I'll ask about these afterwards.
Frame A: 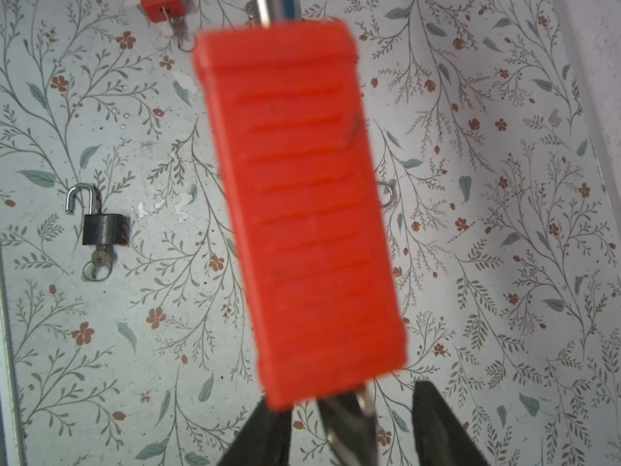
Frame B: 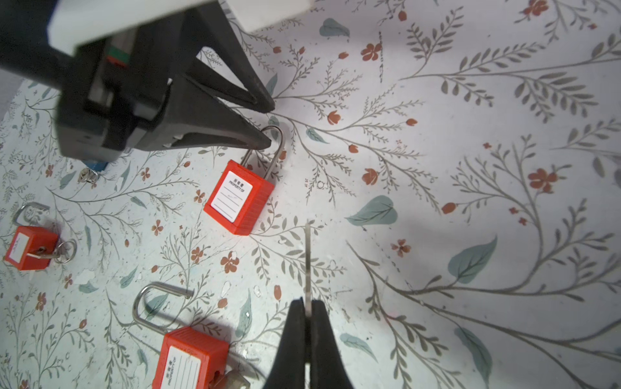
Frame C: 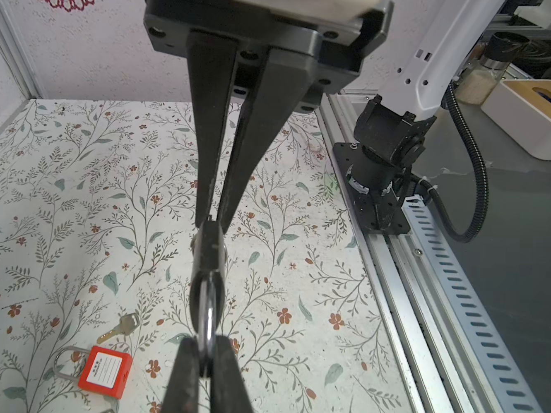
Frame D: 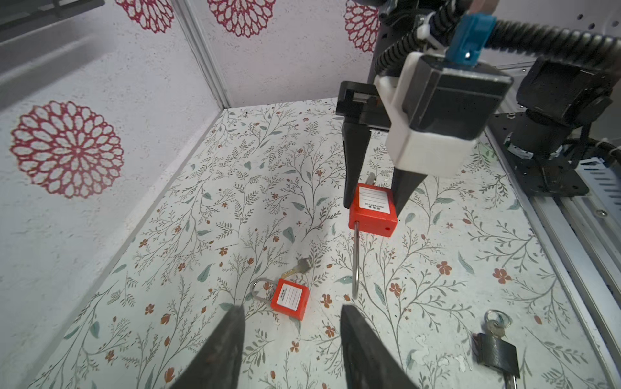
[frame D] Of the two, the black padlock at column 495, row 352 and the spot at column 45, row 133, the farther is the spot at column 45, row 133.
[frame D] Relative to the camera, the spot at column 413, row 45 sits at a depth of 12cm.
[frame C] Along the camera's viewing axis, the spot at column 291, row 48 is 11cm out.
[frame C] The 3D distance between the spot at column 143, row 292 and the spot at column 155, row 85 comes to 53cm.
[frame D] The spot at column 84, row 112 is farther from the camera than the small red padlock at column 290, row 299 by 13cm.
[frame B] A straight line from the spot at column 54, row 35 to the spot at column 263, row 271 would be 15cm long.
